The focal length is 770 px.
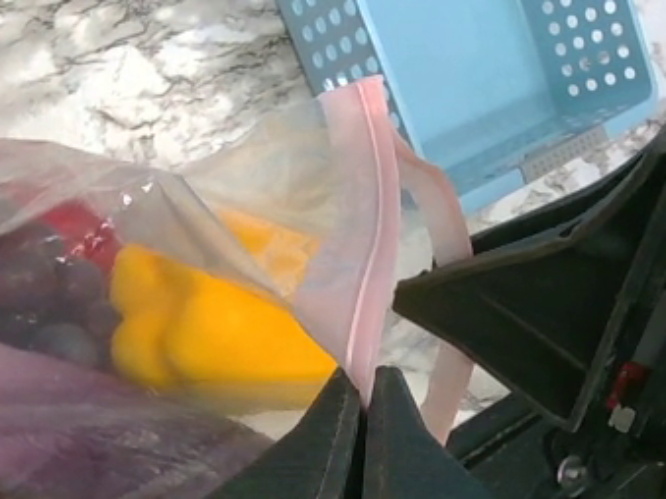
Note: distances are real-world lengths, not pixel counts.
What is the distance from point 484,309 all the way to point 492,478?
0.299 metres

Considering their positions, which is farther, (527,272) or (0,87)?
(0,87)

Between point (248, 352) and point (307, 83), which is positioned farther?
point (307, 83)

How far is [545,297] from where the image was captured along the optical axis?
0.228m

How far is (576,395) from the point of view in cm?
23.1

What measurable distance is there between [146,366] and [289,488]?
6.18 inches

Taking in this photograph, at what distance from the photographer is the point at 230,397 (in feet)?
0.769

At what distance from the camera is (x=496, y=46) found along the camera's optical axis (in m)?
0.531

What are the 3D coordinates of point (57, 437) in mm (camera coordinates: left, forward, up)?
(78, 225, -54)

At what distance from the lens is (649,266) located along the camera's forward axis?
19.9cm

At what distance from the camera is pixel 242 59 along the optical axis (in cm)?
43.6

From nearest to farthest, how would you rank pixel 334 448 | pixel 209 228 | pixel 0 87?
pixel 334 448
pixel 209 228
pixel 0 87

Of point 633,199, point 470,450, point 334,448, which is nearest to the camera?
point 334,448

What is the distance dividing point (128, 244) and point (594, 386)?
0.148 metres

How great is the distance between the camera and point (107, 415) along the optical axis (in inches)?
9.02

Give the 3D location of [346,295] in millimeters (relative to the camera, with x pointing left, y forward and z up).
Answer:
(-3, 142, -9)

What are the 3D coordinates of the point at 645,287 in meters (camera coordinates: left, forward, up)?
(-0.085, 0.202, -0.010)

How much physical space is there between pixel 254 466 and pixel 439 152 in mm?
422

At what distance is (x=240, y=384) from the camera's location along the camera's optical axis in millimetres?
233

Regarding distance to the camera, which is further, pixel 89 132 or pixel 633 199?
pixel 89 132

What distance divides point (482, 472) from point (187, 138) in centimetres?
28.1

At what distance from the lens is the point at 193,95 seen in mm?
421

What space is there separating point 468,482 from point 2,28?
1.175 ft
